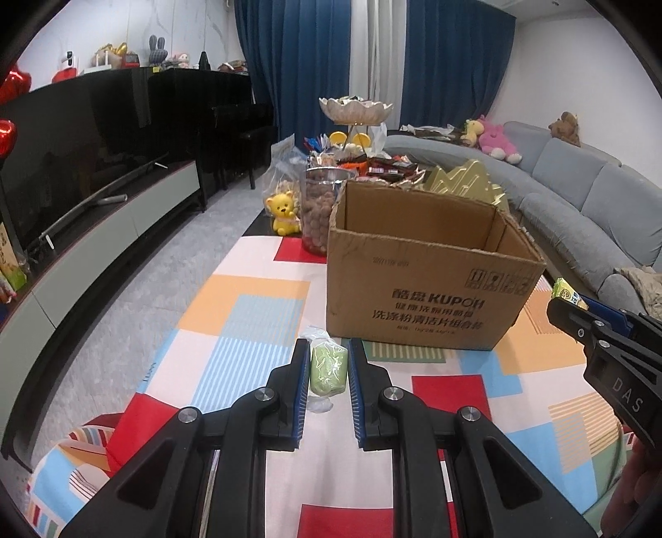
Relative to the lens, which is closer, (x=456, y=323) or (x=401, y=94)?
(x=456, y=323)

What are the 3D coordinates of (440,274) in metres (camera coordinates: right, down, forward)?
(0.107, -0.007, 0.226)

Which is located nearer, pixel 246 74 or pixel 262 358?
pixel 262 358

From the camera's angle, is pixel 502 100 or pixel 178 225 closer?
pixel 178 225

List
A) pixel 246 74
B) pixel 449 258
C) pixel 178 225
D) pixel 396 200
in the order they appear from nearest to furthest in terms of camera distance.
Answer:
1. pixel 449 258
2. pixel 396 200
3. pixel 178 225
4. pixel 246 74

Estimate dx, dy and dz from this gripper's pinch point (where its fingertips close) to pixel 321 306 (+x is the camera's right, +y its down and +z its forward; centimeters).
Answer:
(-0.9, 0.1, 22.9)

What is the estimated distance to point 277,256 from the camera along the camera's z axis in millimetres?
457

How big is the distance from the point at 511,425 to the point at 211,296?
1.488 feet

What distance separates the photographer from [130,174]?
1.09 m

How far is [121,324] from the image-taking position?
813mm

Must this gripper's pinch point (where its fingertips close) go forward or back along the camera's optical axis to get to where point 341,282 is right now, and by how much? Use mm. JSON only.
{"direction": "forward", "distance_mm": 125}

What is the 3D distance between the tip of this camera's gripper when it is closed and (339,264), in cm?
12.3

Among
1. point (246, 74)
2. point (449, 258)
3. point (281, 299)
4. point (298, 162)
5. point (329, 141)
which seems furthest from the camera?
point (246, 74)

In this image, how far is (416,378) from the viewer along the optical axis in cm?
26.8

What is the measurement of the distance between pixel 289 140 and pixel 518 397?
70.5cm

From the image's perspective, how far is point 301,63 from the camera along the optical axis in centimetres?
182.7

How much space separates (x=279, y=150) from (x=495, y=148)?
2137 millimetres

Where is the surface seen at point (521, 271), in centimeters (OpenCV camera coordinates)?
(19.4, -1.0, 20.2)

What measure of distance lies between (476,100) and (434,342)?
2909mm

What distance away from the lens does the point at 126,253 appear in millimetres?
948

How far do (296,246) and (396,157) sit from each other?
15.66 inches

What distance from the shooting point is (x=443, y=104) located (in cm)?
199.5

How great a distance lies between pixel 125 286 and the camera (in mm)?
1001

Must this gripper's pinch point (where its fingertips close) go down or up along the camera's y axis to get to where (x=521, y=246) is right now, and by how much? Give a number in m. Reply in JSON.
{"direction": "up", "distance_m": 0.077}

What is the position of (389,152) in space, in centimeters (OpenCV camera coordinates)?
(46.5, -98.2, 171.8)

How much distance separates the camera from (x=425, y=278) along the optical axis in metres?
0.23

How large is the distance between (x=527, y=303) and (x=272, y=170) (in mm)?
587
